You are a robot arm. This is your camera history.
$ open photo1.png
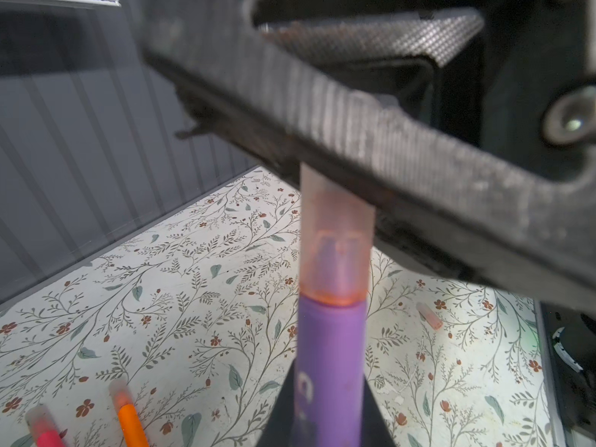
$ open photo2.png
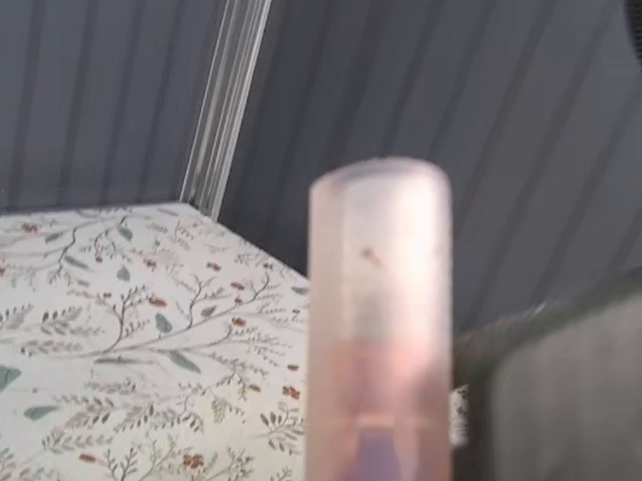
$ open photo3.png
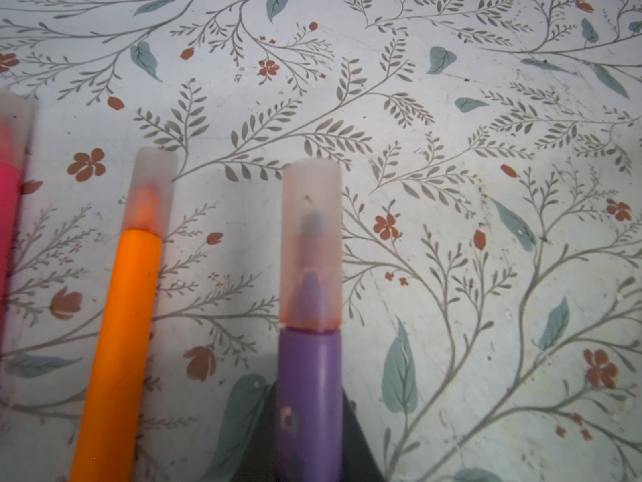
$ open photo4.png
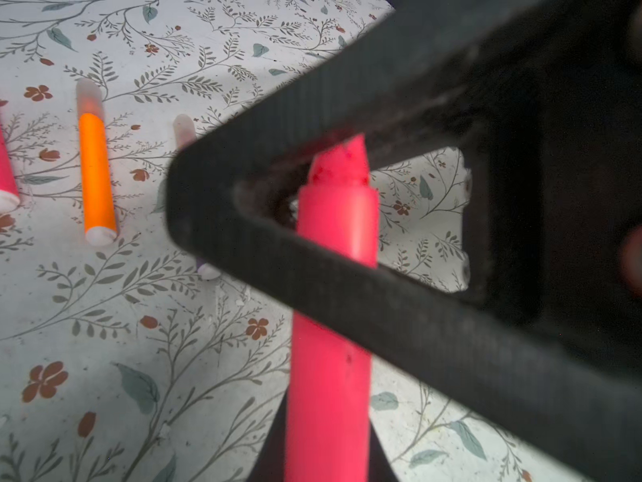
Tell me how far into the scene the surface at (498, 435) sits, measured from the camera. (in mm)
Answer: Approximately 195 mm.
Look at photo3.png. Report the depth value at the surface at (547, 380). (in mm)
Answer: Maybe 118 mm.
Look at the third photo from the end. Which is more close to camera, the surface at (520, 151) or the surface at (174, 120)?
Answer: The surface at (520, 151).
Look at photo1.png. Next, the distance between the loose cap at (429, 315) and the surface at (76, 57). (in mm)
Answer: About 668 mm, straight-line.
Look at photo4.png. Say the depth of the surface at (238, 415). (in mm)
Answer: Its depth is about 151 mm.
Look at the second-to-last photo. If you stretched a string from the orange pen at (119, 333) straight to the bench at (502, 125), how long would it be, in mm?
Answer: 220 mm or so.
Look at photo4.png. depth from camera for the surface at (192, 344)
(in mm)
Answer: 160 mm, roughly.
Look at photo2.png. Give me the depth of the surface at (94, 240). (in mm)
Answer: I'd say 643 mm.
